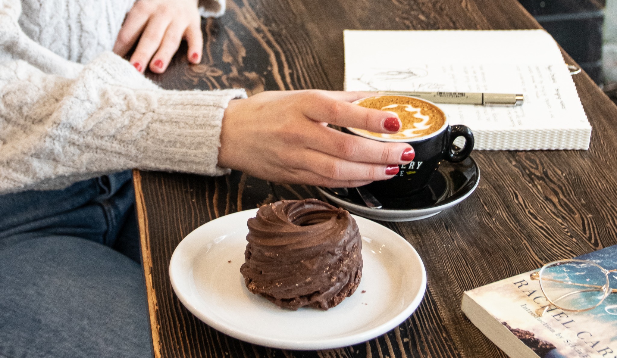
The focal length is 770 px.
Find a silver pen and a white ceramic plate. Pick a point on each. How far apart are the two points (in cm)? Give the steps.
Silver pen: pixel (463, 97), depth ~ 74.3 cm
White ceramic plate: pixel (300, 325), depth ~ 51.4 cm
Offset across the image ~ 23.5 cm
Depth offset = 74.3 - 51.4 = 22.9 cm
Total distance = sqrt(offset across the image**2 + depth offset**2) = sqrt(23.5**2 + 22.9**2) = 32.8 cm
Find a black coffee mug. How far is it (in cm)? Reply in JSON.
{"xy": [423, 159], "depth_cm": 62.2}
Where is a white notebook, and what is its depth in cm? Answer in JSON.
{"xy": [479, 74], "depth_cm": 80.1}
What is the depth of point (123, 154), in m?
0.68
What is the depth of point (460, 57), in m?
0.84
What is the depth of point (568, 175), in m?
0.68
